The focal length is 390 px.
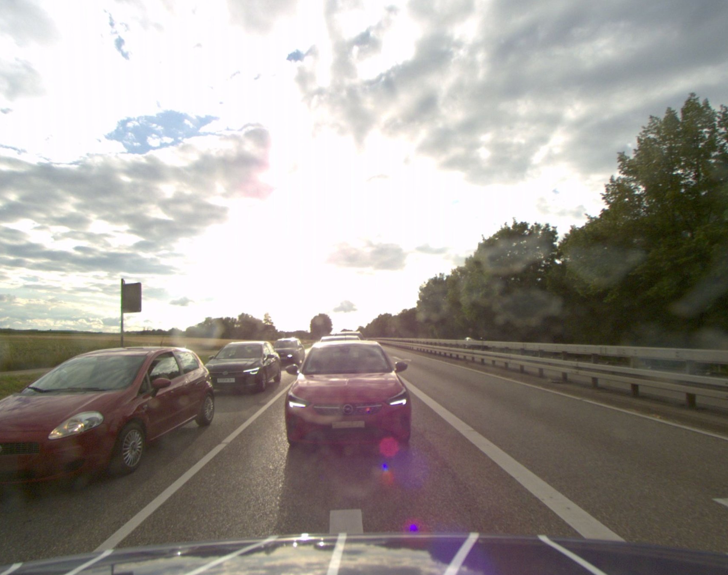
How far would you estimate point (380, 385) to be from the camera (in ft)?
17.7

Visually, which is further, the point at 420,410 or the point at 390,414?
the point at 420,410

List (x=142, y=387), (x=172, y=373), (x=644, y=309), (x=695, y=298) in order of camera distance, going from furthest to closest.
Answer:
(x=644, y=309) > (x=695, y=298) > (x=172, y=373) > (x=142, y=387)

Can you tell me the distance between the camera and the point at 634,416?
712 centimetres

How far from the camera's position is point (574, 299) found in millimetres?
30105

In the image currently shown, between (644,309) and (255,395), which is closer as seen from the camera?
(255,395)

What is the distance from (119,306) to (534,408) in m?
12.8

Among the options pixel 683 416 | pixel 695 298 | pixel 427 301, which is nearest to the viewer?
pixel 683 416

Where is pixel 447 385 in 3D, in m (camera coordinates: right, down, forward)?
(2.57, 3.10, 12.05)

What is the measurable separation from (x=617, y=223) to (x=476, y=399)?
21.1 meters

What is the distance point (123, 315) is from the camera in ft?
42.3

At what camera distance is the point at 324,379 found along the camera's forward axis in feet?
22.1

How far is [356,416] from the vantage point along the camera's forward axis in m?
4.53

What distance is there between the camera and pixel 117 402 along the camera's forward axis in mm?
4279

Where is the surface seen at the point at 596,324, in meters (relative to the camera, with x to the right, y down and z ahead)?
(16.39, 2.77, 28.59)

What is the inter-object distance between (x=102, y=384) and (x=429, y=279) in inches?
2907

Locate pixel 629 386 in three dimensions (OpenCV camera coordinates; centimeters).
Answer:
(524, 200, 785)

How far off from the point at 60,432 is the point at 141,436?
968 mm

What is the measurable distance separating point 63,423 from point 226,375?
638 centimetres

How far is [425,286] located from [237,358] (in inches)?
2497

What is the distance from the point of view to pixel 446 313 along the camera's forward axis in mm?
67967

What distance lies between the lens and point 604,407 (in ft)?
26.3

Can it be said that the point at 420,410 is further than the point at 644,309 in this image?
No
